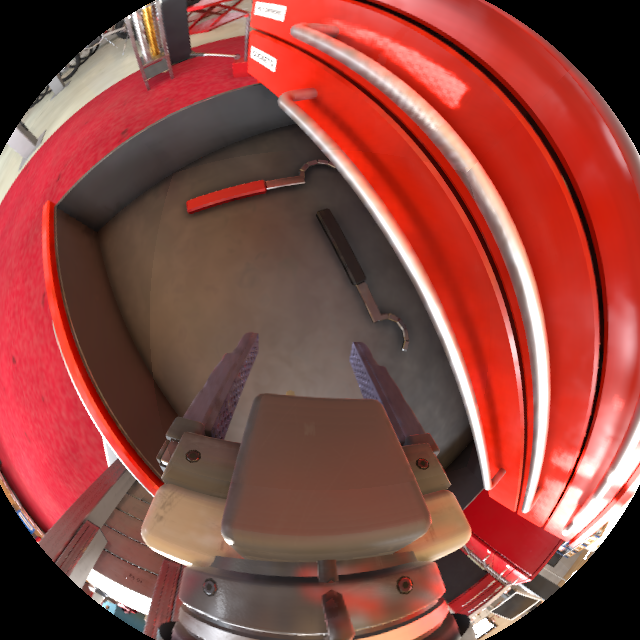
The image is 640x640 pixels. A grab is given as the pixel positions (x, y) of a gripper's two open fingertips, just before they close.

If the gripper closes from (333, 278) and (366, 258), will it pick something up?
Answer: Yes

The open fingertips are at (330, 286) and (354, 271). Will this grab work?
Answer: No

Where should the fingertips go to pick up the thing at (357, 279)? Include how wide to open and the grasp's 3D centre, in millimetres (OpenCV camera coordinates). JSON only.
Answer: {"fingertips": [[348, 293], [370, 277]], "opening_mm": 42, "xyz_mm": [57, -49, 302]}

